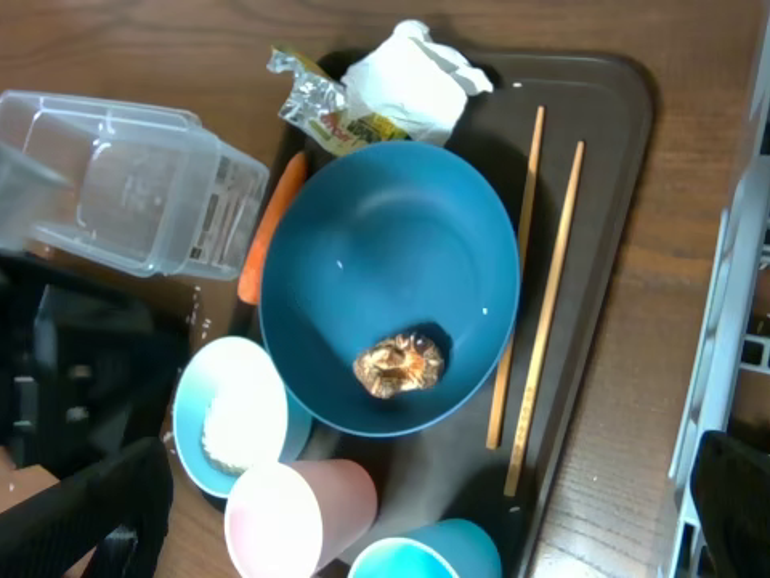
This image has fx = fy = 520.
Coming at the carrot from the side nearest the gripper: is that from the left or right in the image?
right
Is the statement 'the carrot is to the left of the gripper, as the camera sees it' false or true?
true
